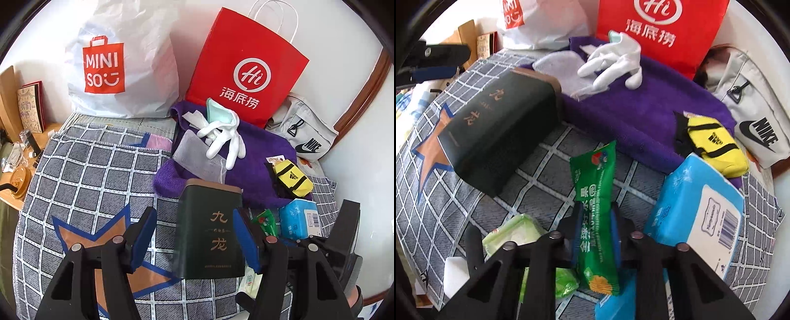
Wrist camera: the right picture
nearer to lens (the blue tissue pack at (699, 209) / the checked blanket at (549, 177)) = The blue tissue pack
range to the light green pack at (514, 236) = 9.6cm
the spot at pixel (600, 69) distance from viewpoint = 22.2cm
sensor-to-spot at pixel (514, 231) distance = 9.8cm
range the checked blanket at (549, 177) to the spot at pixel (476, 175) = 7.1cm
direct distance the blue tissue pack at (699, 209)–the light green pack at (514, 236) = 13.9cm
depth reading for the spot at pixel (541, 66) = 17.7cm
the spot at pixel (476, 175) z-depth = 9.0cm
